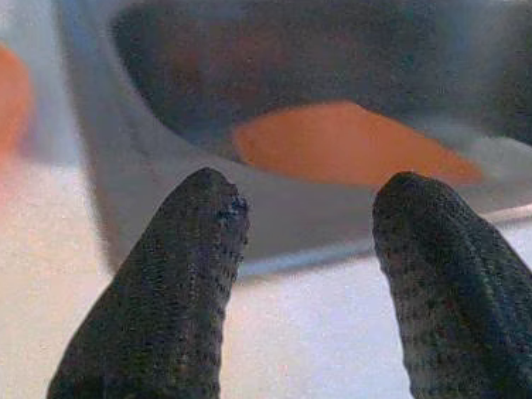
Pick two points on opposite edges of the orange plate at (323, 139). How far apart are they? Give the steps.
True span ≈ 19.7 cm
Endpoints: (234, 131), (456, 153)
Span in the image = √((456 − 234)² + (153 − 131)²) = 223 px
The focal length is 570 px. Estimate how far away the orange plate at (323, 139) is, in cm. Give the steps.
Depth = focal length × true span ÷ span in the image = 570 × 19.7 ÷ 223 = 50.4 cm
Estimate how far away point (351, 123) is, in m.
0.53
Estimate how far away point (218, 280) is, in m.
0.08
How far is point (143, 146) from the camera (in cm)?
25.6
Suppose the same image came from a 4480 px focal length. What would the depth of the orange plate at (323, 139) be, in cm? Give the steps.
Depth = focal length × true span ÷ span in the image = 4480 × 19.7 ÷ 223 = 395.8 cm
